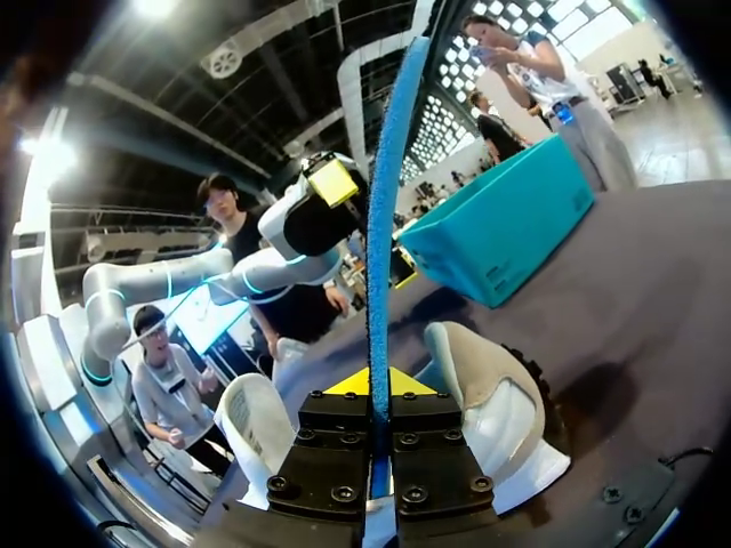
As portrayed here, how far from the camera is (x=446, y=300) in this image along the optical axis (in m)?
0.44

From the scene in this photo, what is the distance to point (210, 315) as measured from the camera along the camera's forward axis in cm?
187.7

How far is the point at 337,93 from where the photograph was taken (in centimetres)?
470.5

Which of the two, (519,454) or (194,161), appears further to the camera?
(194,161)

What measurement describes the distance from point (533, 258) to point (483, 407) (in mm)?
281

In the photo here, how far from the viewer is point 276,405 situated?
125 millimetres

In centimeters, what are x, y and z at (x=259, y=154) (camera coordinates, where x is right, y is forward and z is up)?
(-326.0, 520.1, 337.8)

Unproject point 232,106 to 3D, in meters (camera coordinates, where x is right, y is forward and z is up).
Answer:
(-3.067, 3.241, 3.581)

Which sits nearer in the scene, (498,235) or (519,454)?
(519,454)

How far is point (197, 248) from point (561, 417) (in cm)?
750.9

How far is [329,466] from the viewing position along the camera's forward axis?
5.4 centimetres

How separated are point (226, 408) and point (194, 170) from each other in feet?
19.20

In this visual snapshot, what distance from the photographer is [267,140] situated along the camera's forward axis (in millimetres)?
4976

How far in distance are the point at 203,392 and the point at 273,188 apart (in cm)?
646.4

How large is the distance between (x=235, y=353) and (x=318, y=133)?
5940mm

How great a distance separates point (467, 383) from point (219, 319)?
2.42 m

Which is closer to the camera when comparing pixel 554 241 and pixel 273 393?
pixel 273 393

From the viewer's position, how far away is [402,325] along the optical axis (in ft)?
1.58

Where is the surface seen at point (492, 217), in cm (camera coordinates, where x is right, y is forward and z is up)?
(14.2, 27.6, 8.1)

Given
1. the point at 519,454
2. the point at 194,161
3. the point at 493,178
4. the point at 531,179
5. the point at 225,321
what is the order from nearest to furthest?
the point at 519,454
the point at 531,179
the point at 493,178
the point at 225,321
the point at 194,161

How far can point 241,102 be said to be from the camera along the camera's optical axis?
329.5 centimetres

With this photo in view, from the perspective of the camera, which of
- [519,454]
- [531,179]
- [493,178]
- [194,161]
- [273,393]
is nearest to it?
[519,454]

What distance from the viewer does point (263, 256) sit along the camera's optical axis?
0.50m
